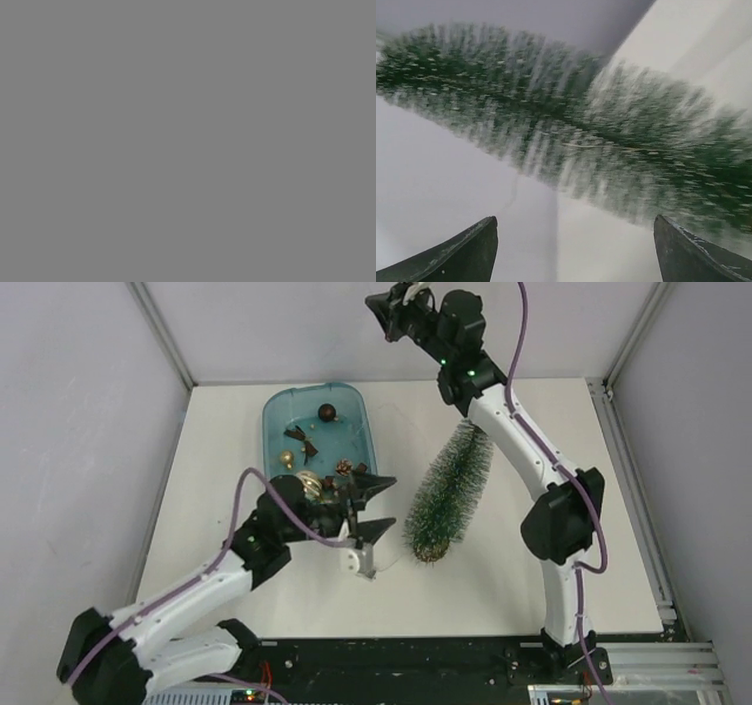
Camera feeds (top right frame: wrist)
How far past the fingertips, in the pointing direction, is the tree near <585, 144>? 9.5cm.
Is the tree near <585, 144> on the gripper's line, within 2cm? No.
